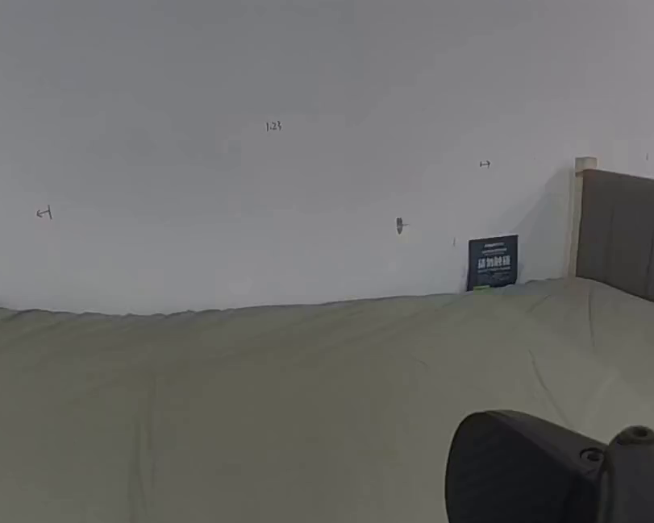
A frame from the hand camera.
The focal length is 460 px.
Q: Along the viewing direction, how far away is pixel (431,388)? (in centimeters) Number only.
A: 81.1
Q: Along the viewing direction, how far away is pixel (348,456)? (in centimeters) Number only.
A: 63.5
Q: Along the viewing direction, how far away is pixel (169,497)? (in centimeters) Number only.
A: 52.4
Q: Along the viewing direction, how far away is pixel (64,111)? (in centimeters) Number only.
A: 101.8
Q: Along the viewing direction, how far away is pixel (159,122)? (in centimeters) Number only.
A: 108.2
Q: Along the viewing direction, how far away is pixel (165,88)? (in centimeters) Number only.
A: 106.2
